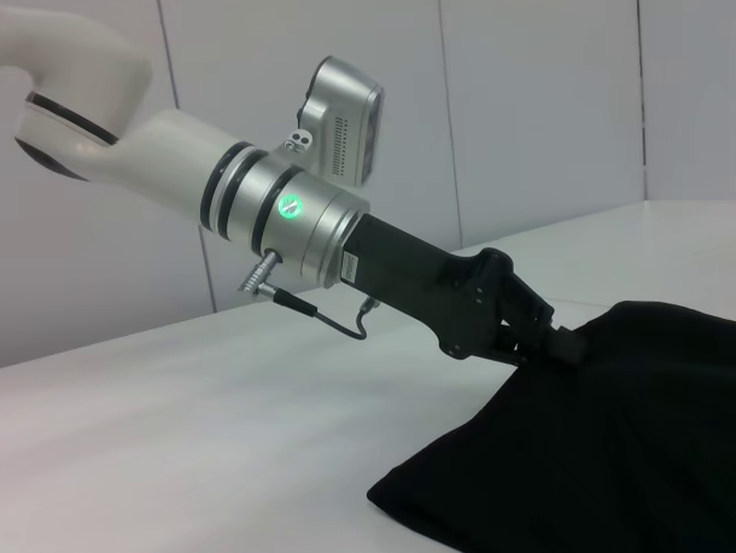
Depth reading at the cloth at (x=615, y=447)? (Unit: centimeters) Answer in a sentence. I'd estimate 37.0 centimetres.
Depth reading at the spot at pixel (x=129, y=12)? (Unit: centimeters) Answer in a sentence. I'd estimate 81.8 centimetres.
Depth reading at the spot at pixel (x=120, y=57)? (Unit: centimeters) Answer in a sentence. I'd estimate 43.4 centimetres.
Depth reading at the spot at pixel (x=276, y=69)? (Unit: centimeters) Answer in a sentence. I'd estimate 90.9 centimetres.
Depth reading at the spot at pixel (x=269, y=39)? (Unit: centimeters) Answer in a sentence. I'd estimate 89.9 centimetres.
Depth reading at the spot at pixel (x=381, y=28)? (Unit: centimeters) Answer in a sentence. I'd estimate 97.4 centimetres.
